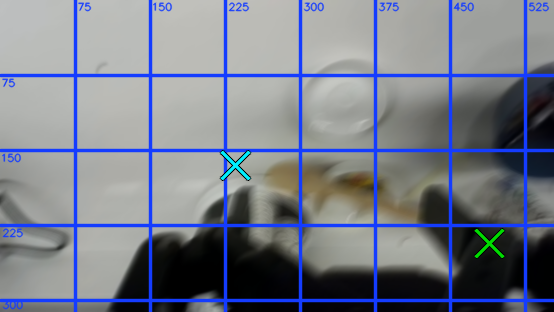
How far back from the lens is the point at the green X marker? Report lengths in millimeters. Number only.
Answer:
102
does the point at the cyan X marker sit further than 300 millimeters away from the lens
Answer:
Yes
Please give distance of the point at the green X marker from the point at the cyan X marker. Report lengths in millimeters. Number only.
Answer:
459
